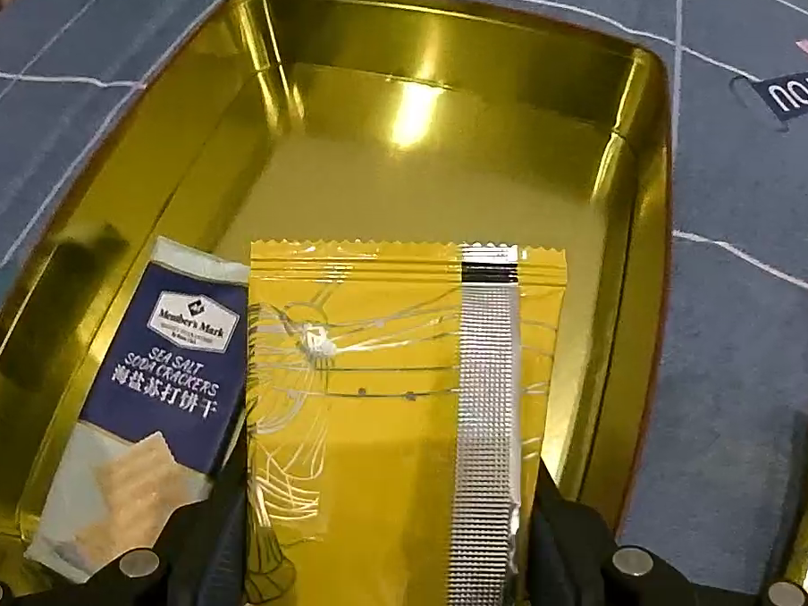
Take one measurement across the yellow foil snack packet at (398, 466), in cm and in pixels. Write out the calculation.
Real size ≈ 5.6 cm
Endpoints: (250, 462), (537, 470)
Size in pixels = √((537 - 250)² + (470 - 462)²) = 287 px
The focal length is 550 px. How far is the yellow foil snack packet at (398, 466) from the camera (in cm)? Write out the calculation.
Depth = focal length × real size / size in pixels = 550 × 5.6 / 287 = 10.7 cm
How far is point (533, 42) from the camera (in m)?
0.185
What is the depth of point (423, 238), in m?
0.193
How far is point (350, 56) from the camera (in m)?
0.222
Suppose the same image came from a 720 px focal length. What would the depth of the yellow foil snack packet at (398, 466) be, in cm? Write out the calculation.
Depth = focal length × real size / size in pixels = 720 × 5.6 / 287 = 14.0 cm
